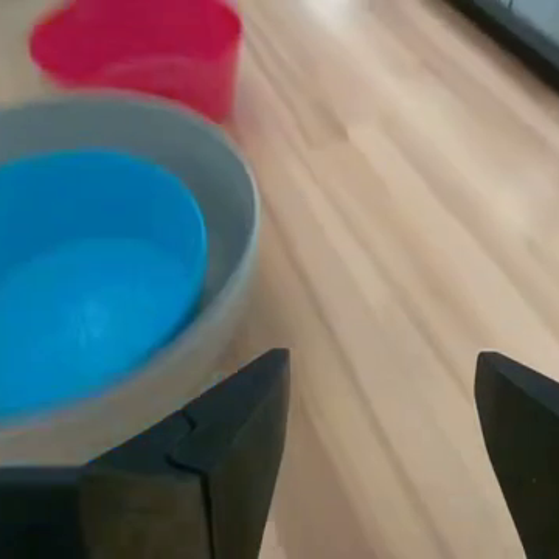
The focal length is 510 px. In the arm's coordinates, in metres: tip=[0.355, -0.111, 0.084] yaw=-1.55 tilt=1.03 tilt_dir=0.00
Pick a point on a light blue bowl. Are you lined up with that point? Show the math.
Light blue bowl: pixel (27, 286)
Going straight down, the gripper lands at: (364, 496)
Offset right in the picture: about -0.149 m
Offset up in the picture: about 0.082 m
Picture right, in the arm's axes = (cos(yaw), sin(yaw)) = (cos(-1.55), sin(-1.55)) = (0.021, -1.000)
Picture up, in the arm's axes = (-sin(yaw), cos(yaw)) = (1.000, 0.021)
Move = offset right * picture right + offset up * picture up = -0.149 * (0.021, -1.000) + 0.082 * (1.000, 0.021) = (0.079, 0.151) m
Target = tip + move = (0.355, -0.111) + (0.079, 0.151) = (0.434, 0.040) m
Distance to move = sqrt(0.079^2 + 0.151^2) = 0.170 m
Lined up (within 0.02 m)? 0.170 >= 0.02, so no
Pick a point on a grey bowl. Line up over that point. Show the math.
Grey bowl: pixel (148, 129)
Going straight down, the gripper lands at: (364, 496)
Offset right in the picture: about -0.099 m
Offset up in the picture: about 0.143 m
Picture right, in the arm's axes = (cos(yaw), sin(yaw)) = (cos(-1.55), sin(-1.55)) = (0.021, -1.000)
Picture up, in the arm's axes = (-sin(yaw), cos(yaw)) = (1.000, 0.021)
Move = offset right * picture right + offset up * picture up = -0.099 * (0.021, -1.000) + 0.143 * (1.000, 0.021) = (0.141, 0.102) m
Target = tip + move = (0.355, -0.111) + (0.141, 0.102) = (0.496, -0.009) m
Distance to move = sqrt(0.141^2 + 0.102^2) = 0.174 m
Lined up already (within 0.02 m)? 0.174 >= 0.02, so no
